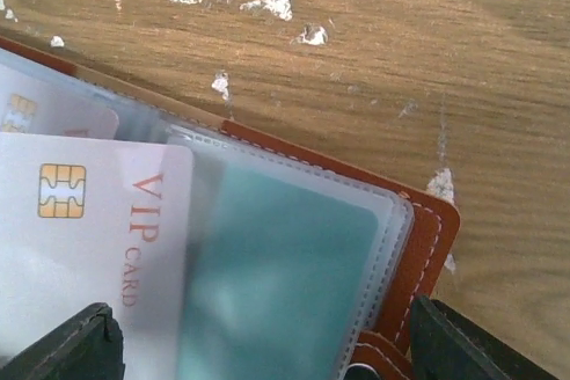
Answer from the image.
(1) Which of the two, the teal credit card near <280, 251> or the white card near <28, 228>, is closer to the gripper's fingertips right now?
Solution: The teal credit card
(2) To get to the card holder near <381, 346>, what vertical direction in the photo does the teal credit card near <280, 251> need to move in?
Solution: Down
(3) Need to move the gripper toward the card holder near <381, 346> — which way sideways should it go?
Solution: Right
